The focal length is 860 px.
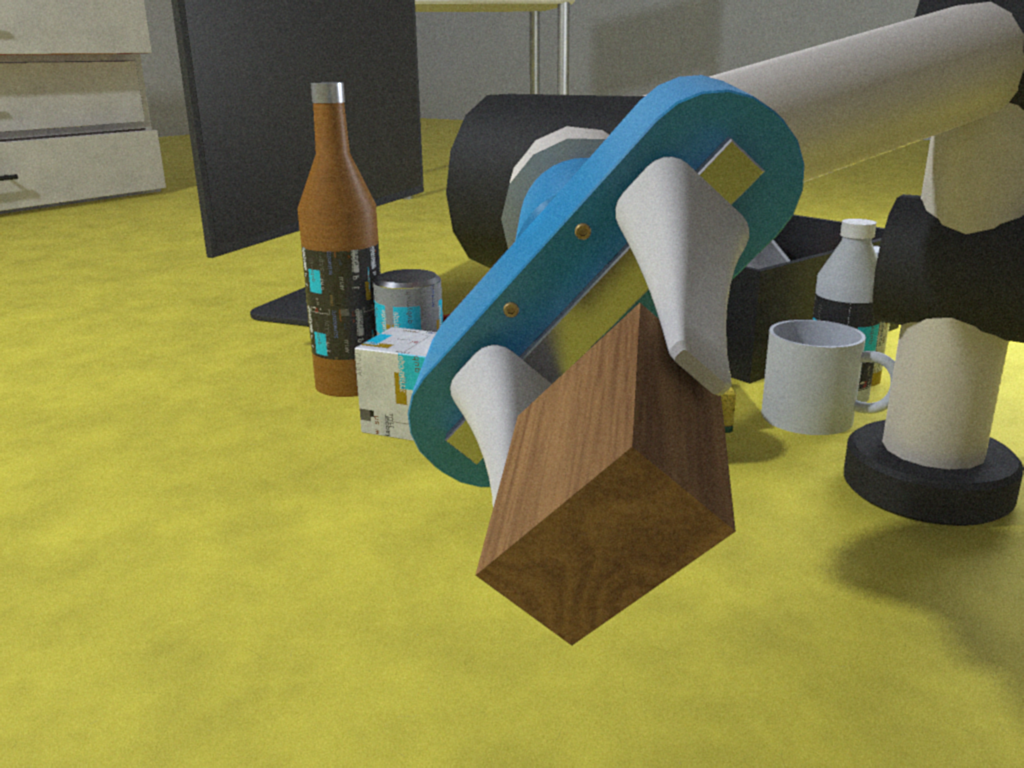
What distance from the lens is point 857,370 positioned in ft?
2.54

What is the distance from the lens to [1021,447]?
29.64 inches

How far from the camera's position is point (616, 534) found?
158 mm

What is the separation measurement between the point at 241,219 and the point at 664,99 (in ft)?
2.63

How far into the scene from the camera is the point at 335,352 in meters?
0.86

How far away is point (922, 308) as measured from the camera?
1.995 feet

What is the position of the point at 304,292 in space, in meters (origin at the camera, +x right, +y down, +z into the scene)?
(-0.296, -0.130, 1.232)

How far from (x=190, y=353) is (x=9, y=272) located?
0.61 m

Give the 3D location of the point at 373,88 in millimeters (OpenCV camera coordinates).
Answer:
(-193, -412, 1206)

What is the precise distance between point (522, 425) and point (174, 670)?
375 millimetres

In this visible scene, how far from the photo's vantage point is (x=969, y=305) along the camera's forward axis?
0.59 metres

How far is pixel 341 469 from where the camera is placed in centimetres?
72.7

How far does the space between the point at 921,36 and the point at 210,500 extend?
0.59 meters

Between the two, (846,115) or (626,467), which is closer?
(626,467)

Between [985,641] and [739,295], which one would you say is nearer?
[985,641]

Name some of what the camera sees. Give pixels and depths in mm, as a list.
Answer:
- block [608,484]: 152 mm
- mug [817,377]: 762 mm

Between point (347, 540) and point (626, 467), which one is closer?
point (626, 467)

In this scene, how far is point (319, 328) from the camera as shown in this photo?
861mm
